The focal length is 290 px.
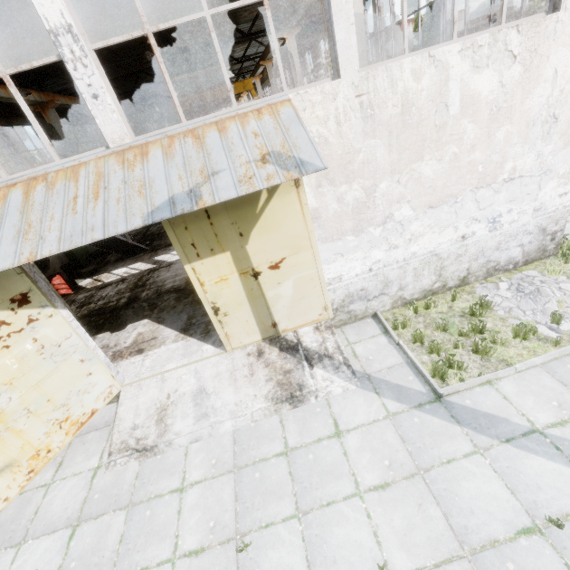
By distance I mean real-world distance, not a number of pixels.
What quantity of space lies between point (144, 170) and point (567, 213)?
9.69 m

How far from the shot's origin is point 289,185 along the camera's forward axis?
567 centimetres

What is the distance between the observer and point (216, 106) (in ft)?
212

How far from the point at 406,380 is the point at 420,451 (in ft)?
4.64

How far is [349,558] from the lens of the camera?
393 centimetres

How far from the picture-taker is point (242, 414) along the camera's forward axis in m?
6.19

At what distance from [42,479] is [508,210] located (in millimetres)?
12069

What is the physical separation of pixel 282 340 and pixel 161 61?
5.97 m

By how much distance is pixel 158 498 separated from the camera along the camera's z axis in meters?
5.27

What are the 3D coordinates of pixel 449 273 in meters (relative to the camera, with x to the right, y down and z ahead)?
(4.27, -0.30, 7.49)

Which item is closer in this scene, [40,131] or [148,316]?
[40,131]

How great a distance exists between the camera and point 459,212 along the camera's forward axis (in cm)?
665

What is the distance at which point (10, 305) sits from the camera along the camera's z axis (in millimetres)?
5393

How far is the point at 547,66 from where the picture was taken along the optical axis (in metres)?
5.46

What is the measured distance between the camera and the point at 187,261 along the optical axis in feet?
19.9

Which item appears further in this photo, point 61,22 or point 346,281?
point 346,281

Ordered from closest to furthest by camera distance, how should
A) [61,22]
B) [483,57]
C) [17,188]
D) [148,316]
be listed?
1. [61,22]
2. [17,188]
3. [483,57]
4. [148,316]

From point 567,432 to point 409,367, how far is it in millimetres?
2464

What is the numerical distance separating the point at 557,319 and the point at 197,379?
8024mm

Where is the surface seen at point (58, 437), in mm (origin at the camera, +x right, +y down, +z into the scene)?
(-4752, 3194, 6129)

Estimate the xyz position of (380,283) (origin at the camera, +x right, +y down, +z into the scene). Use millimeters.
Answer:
(2396, -39, 7242)

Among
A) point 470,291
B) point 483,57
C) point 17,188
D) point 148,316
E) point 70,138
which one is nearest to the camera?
point 17,188

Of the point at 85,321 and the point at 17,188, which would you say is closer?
the point at 17,188
